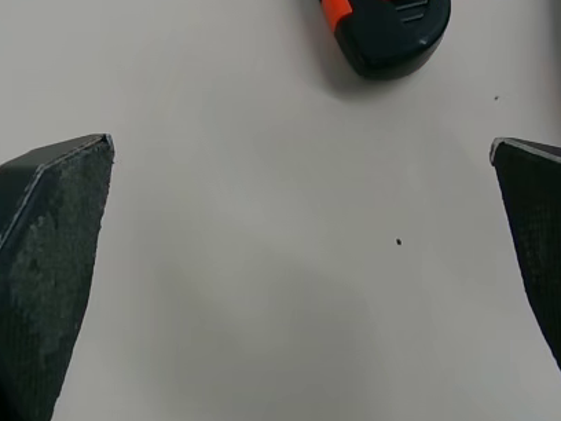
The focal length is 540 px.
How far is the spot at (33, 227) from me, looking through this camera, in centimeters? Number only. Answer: 6.4
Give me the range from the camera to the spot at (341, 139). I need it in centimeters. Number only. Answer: 15.9
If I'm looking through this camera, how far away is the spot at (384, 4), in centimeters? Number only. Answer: 16.2
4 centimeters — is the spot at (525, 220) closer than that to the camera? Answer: No
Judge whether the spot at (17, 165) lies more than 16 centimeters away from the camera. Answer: No
